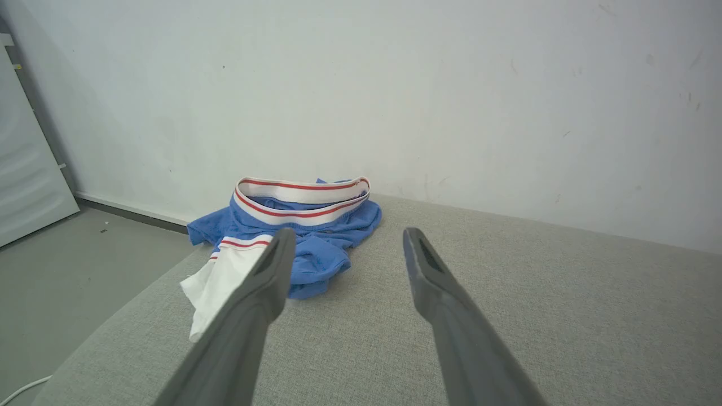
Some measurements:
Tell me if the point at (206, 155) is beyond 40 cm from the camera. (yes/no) yes
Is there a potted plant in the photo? No, there is no potted plant in view.
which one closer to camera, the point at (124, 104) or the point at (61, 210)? the point at (124, 104)
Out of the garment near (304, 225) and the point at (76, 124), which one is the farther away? the point at (76, 124)
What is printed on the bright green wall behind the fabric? The wall isn't bright green; it is a plain whitish colour with a few marks and scuffs.
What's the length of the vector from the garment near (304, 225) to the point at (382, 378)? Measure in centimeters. around 19.1 cm
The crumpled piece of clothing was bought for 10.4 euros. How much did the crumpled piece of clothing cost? It cost 10.4 euros.
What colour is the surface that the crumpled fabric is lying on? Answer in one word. Grey
